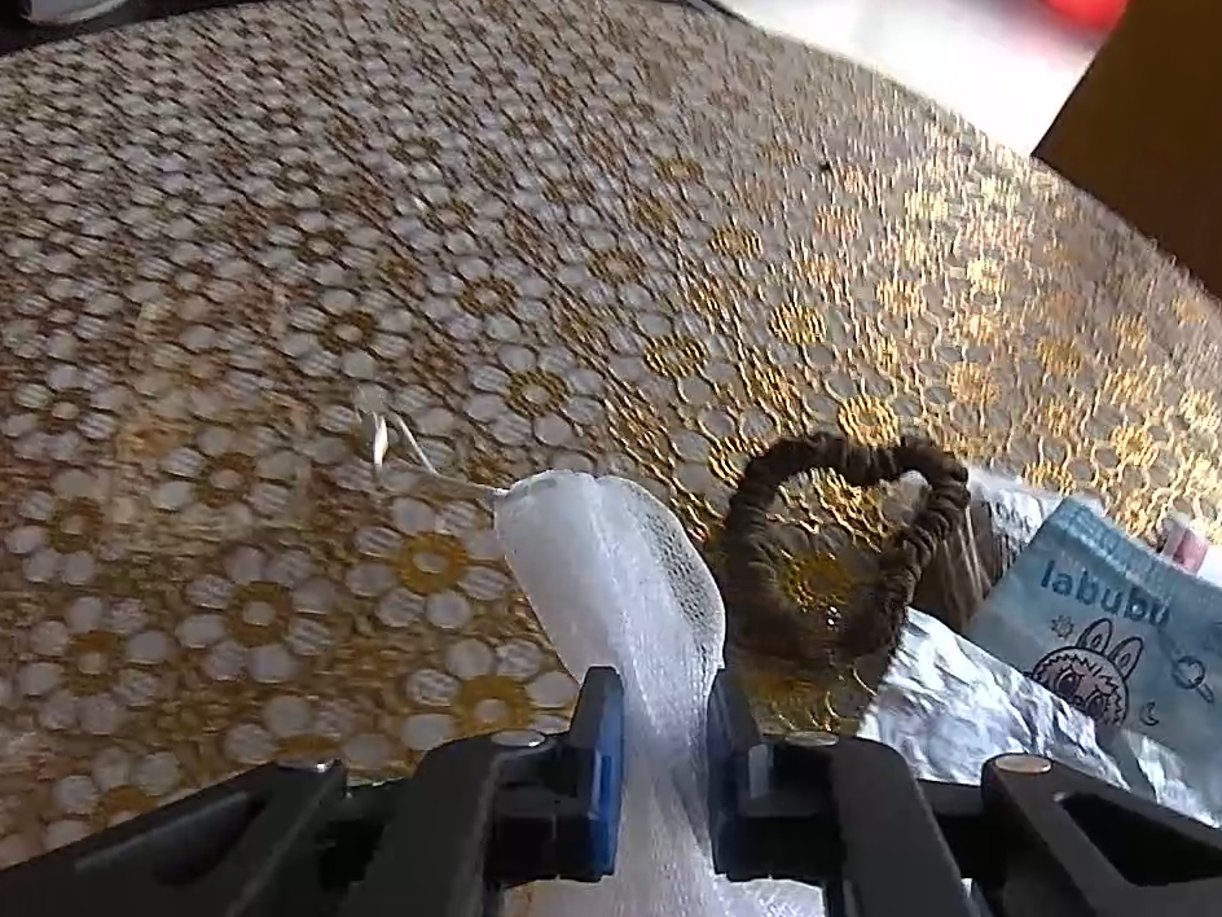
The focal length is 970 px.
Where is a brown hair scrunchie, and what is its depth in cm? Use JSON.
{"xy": [768, 623], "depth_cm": 25.9}
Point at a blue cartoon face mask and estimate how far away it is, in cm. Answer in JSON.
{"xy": [1163, 658], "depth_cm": 22.9}
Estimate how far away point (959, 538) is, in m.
0.264
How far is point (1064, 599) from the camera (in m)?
0.242
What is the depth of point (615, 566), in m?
0.158
